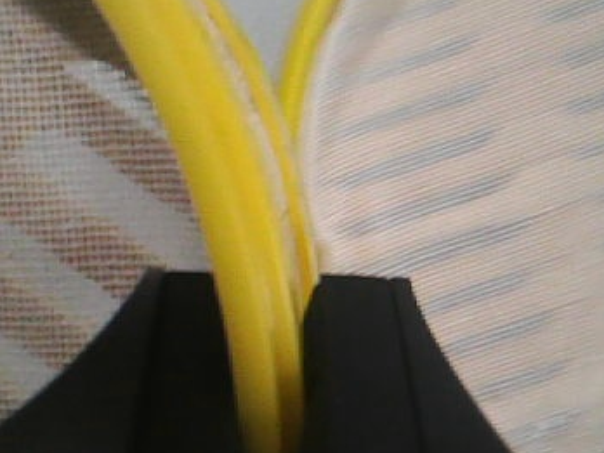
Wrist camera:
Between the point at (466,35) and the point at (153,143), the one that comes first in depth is the point at (153,143).
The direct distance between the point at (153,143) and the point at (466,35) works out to 0.13 metres.
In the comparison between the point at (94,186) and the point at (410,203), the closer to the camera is the point at (94,186).
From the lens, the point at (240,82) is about 0.11 metres away.
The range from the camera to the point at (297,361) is 0.10 metres.
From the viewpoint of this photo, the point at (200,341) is 0.10 metres away.
